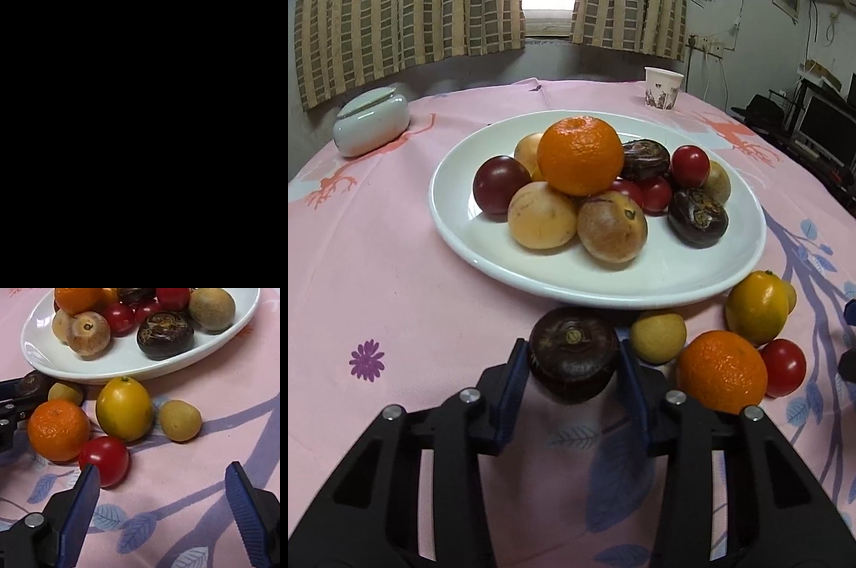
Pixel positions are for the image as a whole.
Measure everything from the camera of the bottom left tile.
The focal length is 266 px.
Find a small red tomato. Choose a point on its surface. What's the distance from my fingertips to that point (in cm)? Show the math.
Where the fingertips would meet: pixel (166, 473), depth ≈ 12.9 cm
Small red tomato: pixel (105, 460), depth ≈ 15.3 cm
Forward = object depth − fingertip depth = 15.3 − 12.9 = 2.4 cm
Right of the fingertips ≈ -3.6 cm
Down from the fingertips ≈ -0.1 cm
Straight-line distance = √(forward² + right² + down²) = √(2.4² + (-3.6)² + (-0.1)²) = 4.3 cm
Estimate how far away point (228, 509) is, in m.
0.14
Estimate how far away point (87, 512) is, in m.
0.10
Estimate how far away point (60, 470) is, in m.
0.18
